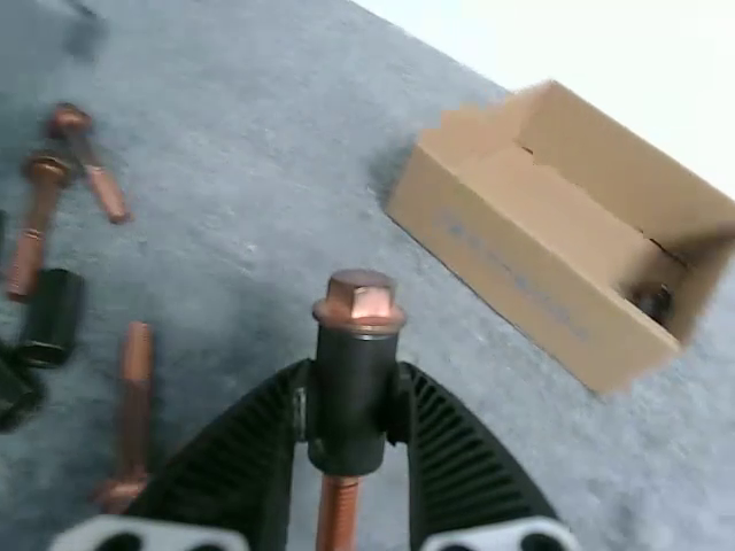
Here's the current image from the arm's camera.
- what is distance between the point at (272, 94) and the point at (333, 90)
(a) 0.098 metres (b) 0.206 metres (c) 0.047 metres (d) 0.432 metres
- (c)
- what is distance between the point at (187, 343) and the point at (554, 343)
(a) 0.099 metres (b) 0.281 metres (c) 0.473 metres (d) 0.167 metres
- (d)
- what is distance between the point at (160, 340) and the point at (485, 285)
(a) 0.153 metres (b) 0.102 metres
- (a)
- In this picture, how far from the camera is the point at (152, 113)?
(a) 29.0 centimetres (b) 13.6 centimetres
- (a)
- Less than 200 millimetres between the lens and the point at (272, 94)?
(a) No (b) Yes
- (a)
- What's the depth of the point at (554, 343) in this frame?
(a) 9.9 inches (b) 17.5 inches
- (a)
